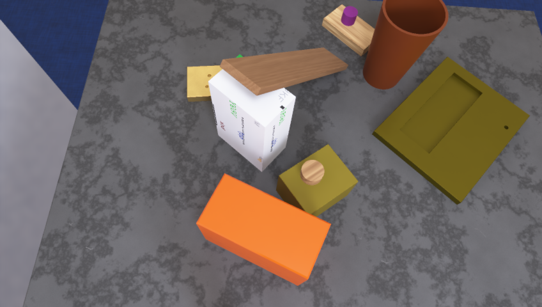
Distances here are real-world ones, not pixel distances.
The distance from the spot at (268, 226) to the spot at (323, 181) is 8.3 centimeters.
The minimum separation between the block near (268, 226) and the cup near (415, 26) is 20.6 centimeters.
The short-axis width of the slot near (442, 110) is 4.4 centimeters.
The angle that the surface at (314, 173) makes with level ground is 0°.
